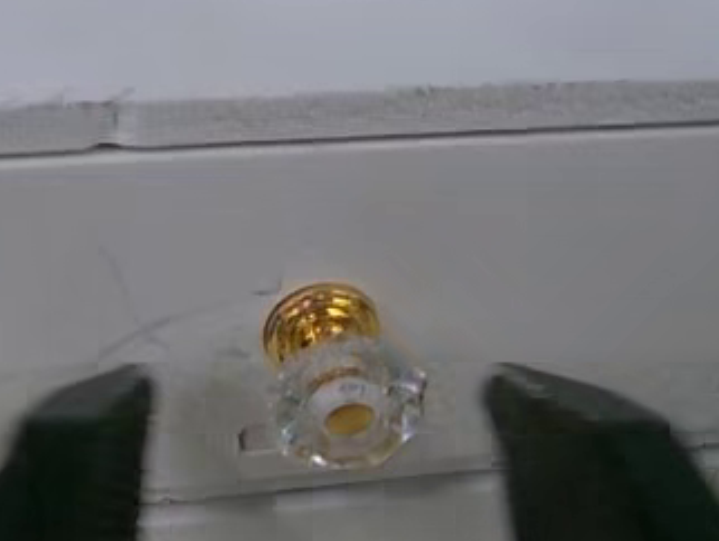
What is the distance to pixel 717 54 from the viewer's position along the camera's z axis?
113 mm

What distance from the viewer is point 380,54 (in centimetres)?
10.5

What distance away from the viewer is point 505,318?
11.5cm

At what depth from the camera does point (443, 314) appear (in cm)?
11.3

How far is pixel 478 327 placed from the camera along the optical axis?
11.5cm

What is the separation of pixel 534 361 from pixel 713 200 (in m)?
0.029

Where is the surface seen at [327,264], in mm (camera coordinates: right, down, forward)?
(-4, -1, 106)

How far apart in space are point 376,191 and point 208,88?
2.2cm

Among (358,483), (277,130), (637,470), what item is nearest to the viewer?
(637,470)

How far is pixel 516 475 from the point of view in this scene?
9.1 centimetres

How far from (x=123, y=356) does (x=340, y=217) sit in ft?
0.103

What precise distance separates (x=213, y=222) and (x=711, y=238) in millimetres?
64

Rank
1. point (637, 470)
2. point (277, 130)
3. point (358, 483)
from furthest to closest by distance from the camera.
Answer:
point (358, 483) → point (277, 130) → point (637, 470)

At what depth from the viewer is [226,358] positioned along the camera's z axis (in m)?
0.109

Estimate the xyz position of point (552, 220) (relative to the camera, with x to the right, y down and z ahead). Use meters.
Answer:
(0.023, -0.006, 0.110)

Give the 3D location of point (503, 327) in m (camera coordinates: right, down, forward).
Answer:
(0.018, 0.007, 0.116)

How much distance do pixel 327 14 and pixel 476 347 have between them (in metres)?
0.047

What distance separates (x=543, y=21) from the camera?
0.118 meters

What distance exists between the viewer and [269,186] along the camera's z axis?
10.0cm

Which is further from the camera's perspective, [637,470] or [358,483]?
[358,483]

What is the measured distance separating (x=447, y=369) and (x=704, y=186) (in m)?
0.038

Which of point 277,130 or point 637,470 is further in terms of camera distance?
point 277,130

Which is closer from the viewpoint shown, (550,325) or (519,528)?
(519,528)
